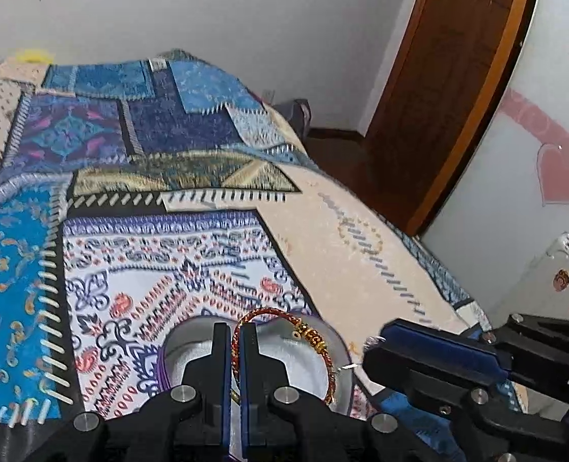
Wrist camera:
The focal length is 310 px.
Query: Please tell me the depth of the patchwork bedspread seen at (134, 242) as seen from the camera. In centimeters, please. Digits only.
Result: 20.4
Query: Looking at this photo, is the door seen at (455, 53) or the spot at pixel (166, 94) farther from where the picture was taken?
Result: door seen at (455, 53)
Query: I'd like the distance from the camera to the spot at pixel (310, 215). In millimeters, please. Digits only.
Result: 321
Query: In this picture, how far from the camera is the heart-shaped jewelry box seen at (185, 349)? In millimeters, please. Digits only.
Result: 137
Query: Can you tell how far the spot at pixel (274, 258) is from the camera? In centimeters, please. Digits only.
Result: 25.2
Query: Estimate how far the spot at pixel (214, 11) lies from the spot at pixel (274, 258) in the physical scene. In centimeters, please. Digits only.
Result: 138.0
